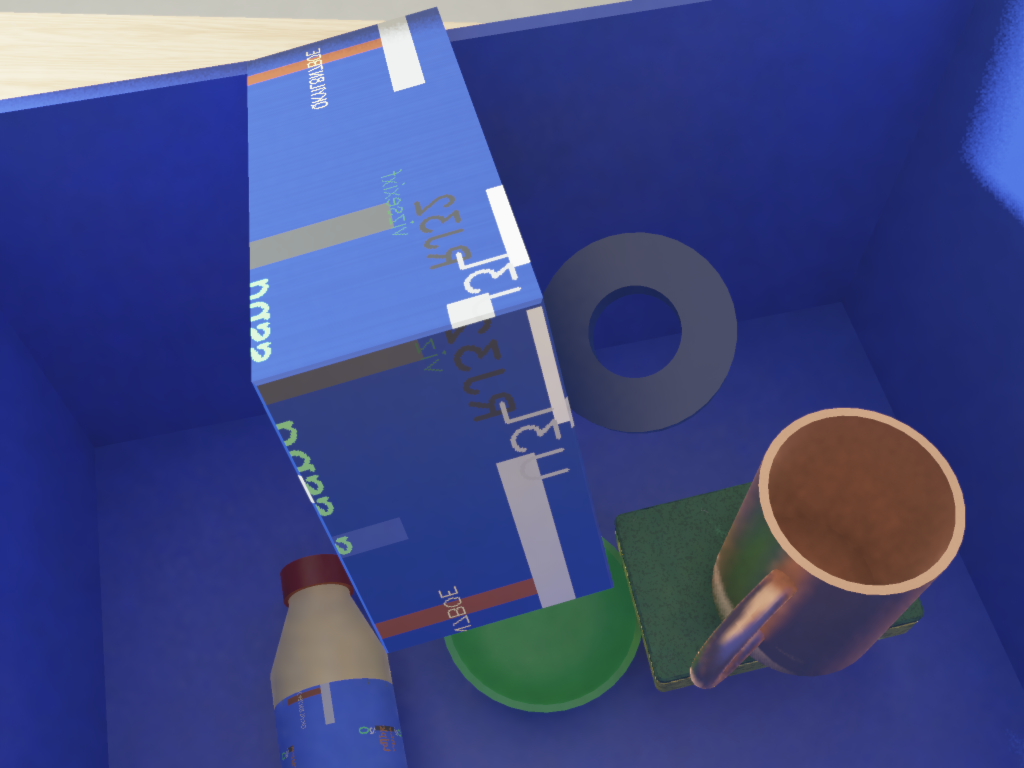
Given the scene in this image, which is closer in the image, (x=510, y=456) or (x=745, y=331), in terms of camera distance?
(x=510, y=456)

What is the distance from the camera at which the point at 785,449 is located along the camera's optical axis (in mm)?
379

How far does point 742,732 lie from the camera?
0.473 metres

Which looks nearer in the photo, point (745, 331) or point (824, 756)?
point (824, 756)

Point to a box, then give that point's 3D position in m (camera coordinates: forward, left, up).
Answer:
(409,338), at (0.243, 0.022, 0.010)

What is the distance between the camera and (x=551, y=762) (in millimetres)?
467

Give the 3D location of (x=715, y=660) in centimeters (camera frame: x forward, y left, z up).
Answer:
(35.4, -6.5, -8.8)

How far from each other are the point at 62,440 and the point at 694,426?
0.965 ft

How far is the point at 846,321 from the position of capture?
58.2cm

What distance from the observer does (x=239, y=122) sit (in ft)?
1.271

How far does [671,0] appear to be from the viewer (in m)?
0.389

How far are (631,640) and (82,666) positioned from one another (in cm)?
22.7

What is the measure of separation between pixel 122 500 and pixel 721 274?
30.6cm

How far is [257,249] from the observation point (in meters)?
0.283

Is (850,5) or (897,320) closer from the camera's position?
(850,5)

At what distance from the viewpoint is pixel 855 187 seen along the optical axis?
19.85 inches

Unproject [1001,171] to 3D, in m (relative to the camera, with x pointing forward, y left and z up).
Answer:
(0.425, -0.187, 0.081)

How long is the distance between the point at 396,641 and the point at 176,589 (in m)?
0.232
